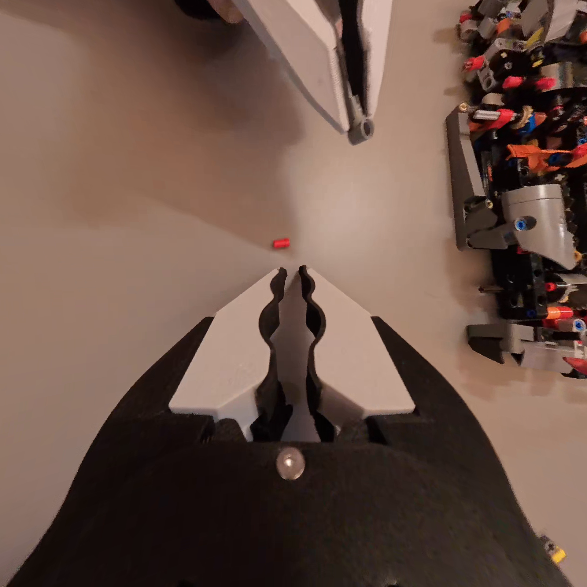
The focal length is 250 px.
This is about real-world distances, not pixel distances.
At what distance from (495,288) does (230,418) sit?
174 mm

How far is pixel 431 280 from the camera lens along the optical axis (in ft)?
0.552

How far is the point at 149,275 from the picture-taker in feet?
0.482

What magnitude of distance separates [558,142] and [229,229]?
8.75 inches

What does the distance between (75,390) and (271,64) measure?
23.9 cm

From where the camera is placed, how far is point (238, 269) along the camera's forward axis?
6.05 inches

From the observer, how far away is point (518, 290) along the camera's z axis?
0.151 meters

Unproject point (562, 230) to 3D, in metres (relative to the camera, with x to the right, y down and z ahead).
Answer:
(0.139, -0.033, 0.128)

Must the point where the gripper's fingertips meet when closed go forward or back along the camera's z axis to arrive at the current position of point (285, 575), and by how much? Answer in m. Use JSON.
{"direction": "back", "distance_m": 0.115}

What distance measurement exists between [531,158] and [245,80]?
19.3 cm

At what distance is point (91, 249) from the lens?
0.144 meters

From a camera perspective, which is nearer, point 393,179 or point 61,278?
point 61,278

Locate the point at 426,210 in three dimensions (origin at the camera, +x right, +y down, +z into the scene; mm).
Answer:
(94, -58, 174)

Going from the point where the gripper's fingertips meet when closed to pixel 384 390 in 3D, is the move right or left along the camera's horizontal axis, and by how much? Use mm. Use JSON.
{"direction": "right", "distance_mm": 25}

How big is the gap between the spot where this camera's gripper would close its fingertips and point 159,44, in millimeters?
174

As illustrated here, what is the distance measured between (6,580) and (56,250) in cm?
16.9

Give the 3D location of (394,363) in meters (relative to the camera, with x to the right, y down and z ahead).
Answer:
(0.031, 0.022, 0.076)

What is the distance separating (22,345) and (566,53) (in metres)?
0.360

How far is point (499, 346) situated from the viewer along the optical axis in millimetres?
143

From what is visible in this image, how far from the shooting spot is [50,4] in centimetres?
15.5

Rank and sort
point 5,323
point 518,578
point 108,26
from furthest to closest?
1. point 108,26
2. point 5,323
3. point 518,578

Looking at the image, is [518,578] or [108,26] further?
[108,26]

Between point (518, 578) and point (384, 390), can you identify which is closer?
point (518, 578)

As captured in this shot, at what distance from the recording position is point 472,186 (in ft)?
0.526

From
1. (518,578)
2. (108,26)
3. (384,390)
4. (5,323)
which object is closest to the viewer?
(518,578)

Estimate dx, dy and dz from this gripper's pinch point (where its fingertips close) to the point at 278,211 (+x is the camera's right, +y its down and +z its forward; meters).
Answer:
(-0.011, -0.039, 0.008)

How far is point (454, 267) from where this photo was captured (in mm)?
171
